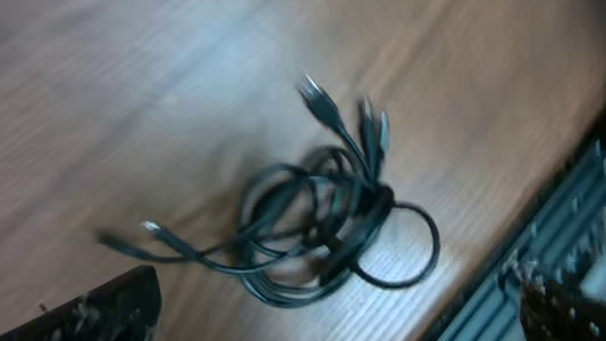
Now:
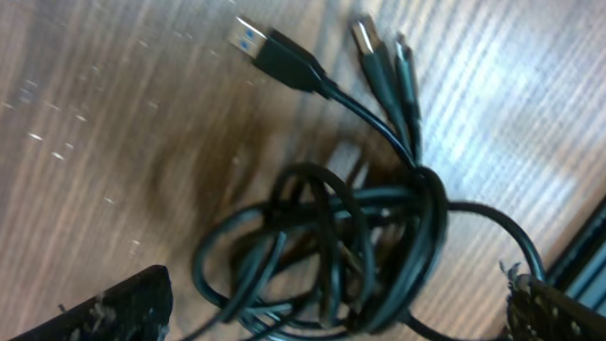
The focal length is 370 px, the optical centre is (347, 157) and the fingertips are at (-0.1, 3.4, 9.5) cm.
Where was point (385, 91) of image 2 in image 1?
[368, 138]
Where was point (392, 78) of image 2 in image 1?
[374, 134]
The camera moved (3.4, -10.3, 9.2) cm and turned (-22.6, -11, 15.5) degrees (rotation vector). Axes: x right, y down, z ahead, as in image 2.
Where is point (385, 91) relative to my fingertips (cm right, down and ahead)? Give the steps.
Match in image 1: (368, 138)
Lens distortion: small
Without the rotation = (368, 138) rotated by (22.6, 11, -15.5) degrees = (419, -38)
Parallax in y = -38 - 91 = -129 px
Pixels from centre = -38 - 157 = -195 px
Depth = (focal length * move down - pixels from centre * move ahead) / parallax = (370 * (-10.3) - (-195) * 9.2) / (-129) = (-3811 - (-1794)) / (-129) = -2017 / (-129) = 15.6 cm
Right of the camera = (x - centre x) * depth / focal length = (385 - 347) * 15.6 / 370 = 1.6 cm
Down from the camera = (y - centre y) * depth / focal length = (91 - 157) * 15.6 / 370 = -2.8 cm
From the fingertips = (right, down, depth) - fingertips = (1.6, -2.8, 15.6) - (-0.1, 3.4, 9.5) = (1.7, -6.2, 6.1) cm
Between the fingers? no
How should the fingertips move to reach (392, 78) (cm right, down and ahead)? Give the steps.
Match in image 1: (374, 134)
Lens distortion: small
Without the rotation = (374, 134) rotated by (22.6, 11, -15.5) degrees = (425, -45)
Parallax in y = -45 - 78 = -123 px
Pixels from centre = -45 - 157 = -202 px
Depth = (focal length * move down - pixels from centre * move ahead) / parallax = (370 * (-10.3) - (-202) * 9.2) / (-123) = (-3811 - (-1858.4)) / (-123) = -1952.6 / (-123) = 15.9 cm
Right of the camera = (x - centre x) * depth / focal length = (392 - 347) * 15.9 / 370 = 1.9 cm
Down from the camera = (y - centre y) * depth / focal length = (78 - 157) * 15.9 / 370 = -3.4 cm
From the fingertips = (right, down, depth) - fingertips = (1.9, -3.4, 15.9) - (-0.1, 3.4, 9.5) = (2.0, -6.8, 6.4) cm
Between the fingers? no
